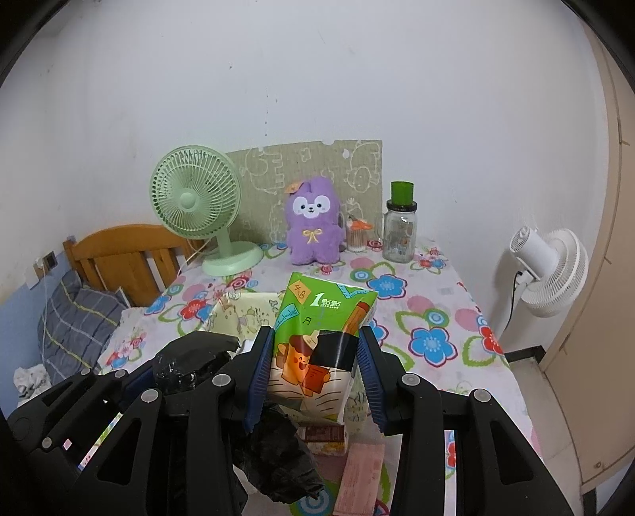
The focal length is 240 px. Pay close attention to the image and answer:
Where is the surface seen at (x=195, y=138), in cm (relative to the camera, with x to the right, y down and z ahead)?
(-35.0, -38.8, 56.9)

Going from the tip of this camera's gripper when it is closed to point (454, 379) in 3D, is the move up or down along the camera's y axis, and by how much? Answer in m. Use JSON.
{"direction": "down", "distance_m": 0.112}

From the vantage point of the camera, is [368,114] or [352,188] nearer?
[368,114]

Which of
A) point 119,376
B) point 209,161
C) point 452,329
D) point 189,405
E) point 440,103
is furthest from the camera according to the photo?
point 440,103

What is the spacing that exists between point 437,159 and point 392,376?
66.0 cm

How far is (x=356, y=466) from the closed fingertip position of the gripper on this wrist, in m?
0.184

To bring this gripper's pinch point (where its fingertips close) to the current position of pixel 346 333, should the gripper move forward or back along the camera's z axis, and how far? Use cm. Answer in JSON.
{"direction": "back", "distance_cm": 1.9}

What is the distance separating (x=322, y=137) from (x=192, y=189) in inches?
13.64

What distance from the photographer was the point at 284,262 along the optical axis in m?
0.606

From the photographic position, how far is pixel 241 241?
69.5cm

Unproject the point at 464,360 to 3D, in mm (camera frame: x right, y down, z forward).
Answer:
(222, 132, 301)

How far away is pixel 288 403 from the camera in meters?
0.102

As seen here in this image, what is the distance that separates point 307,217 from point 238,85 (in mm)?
424

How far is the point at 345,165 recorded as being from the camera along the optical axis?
595 millimetres

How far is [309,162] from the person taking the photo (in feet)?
1.964

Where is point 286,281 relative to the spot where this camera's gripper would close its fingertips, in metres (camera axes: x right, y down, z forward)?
(-0.065, -0.016, 0.403)

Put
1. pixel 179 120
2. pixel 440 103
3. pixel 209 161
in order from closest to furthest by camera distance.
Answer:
pixel 209 161
pixel 440 103
pixel 179 120

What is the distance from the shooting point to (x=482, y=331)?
0.341 metres

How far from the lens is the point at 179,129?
0.553m

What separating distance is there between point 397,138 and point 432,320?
458 millimetres

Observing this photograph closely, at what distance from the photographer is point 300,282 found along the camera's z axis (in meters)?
0.138

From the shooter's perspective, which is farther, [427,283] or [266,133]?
[266,133]

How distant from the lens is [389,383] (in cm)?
7.7

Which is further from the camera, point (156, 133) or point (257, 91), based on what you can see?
point (156, 133)

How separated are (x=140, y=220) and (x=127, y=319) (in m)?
0.355

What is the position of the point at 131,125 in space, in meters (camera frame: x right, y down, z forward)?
(-0.620, -0.492, 0.531)

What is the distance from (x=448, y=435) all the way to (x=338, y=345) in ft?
0.711
